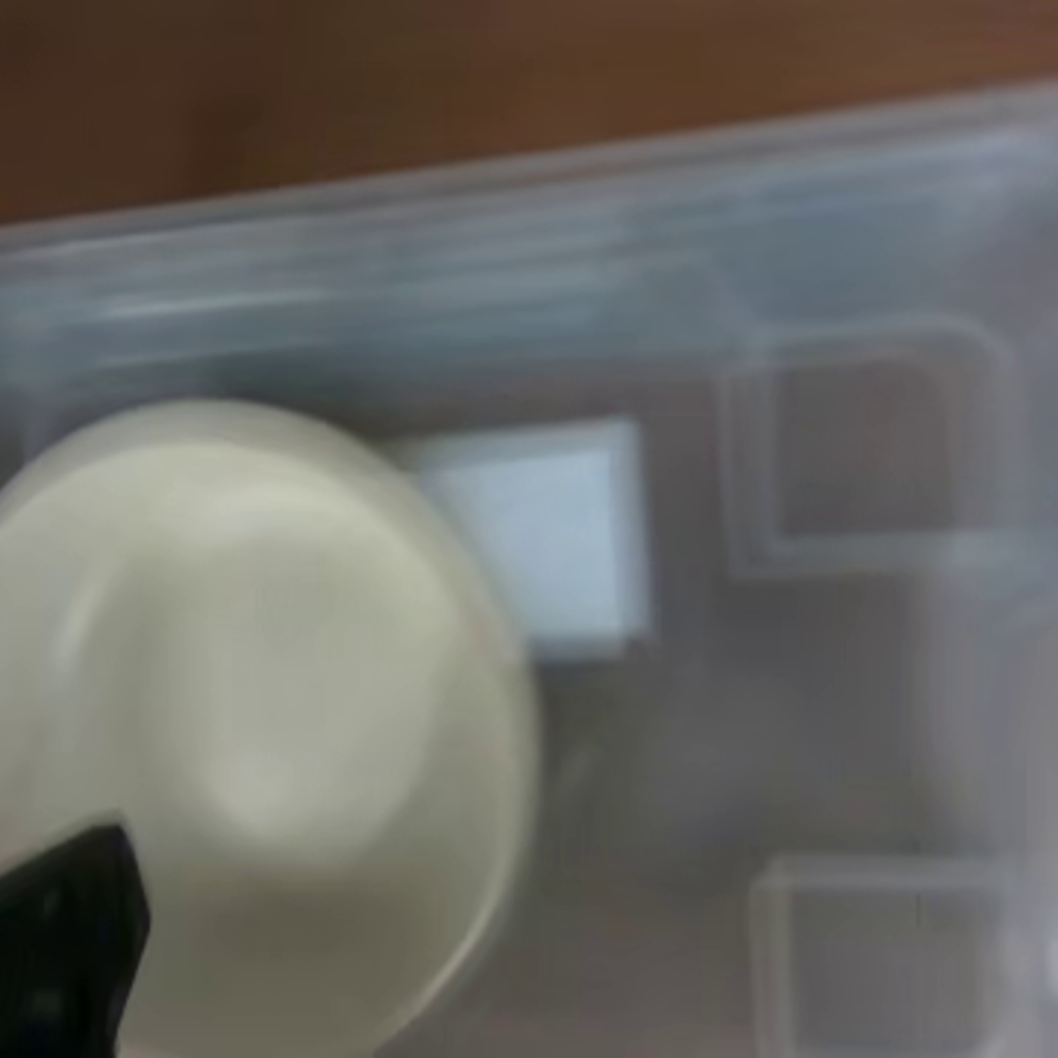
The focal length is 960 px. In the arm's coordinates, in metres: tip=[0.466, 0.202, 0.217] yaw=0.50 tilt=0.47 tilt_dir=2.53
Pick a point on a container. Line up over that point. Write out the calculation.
Container: pixel (859, 348)
Spot straight below the gripper: (753, 622)
Gap right in the picture: about 0.034 m
Gap up in the picture: about 0.089 m
Picture right, in the arm's axes = (cos(yaw), sin(yaw)) = (cos(0.50), sin(0.50)) = (0.878, 0.479)
Picture up, in the arm's axes = (-sin(yaw), cos(yaw)) = (-0.479, 0.878)
Move = gap right * picture right + gap up * picture up = 0.034 * (0.878, 0.479) + 0.089 * (-0.479, 0.878) = (-0.013, 0.094) m
Goal = tip + move = (0.466, 0.202) + (-0.013, 0.094) = (0.453, 0.296) m
Distance to move = sqrt((-0.013)^2 + 0.094^2) = 0.095 m
Lined up before the move (within 0.02 m)? 0.095 >= 0.02, so no
